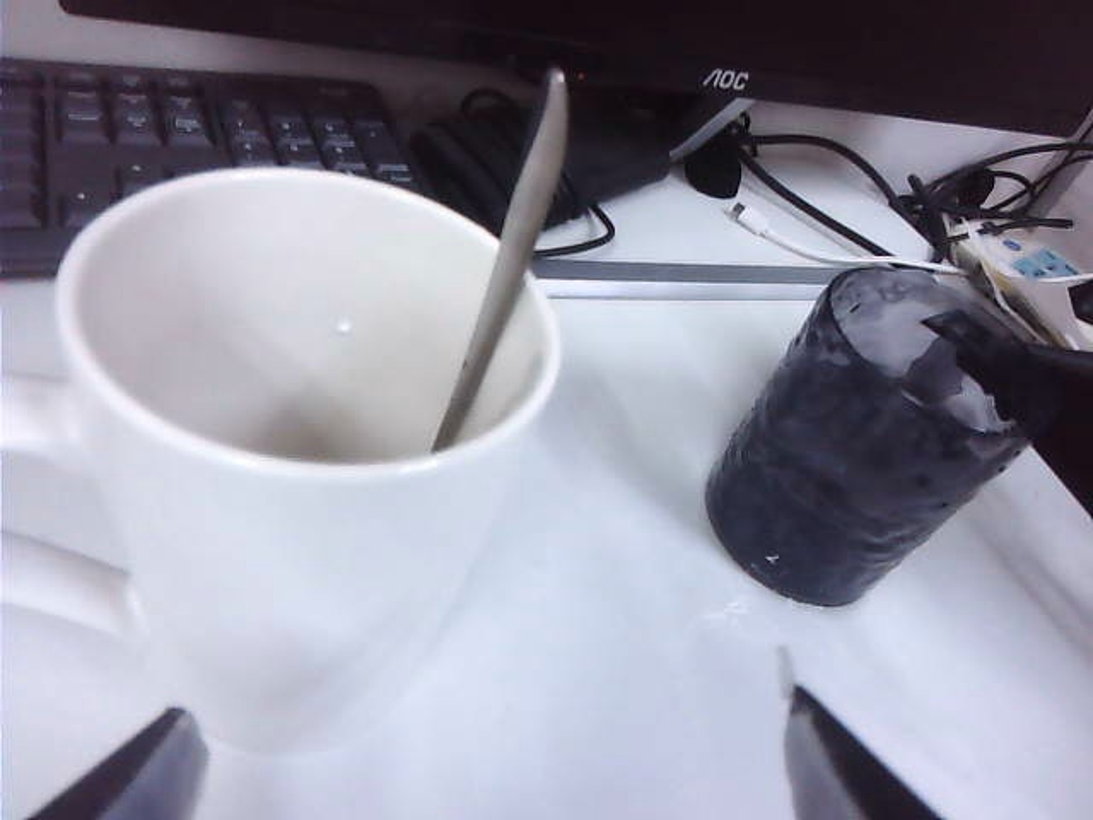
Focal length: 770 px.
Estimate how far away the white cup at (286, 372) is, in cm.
18.2
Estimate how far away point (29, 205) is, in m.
0.272
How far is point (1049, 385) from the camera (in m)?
0.265
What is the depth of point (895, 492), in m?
0.224
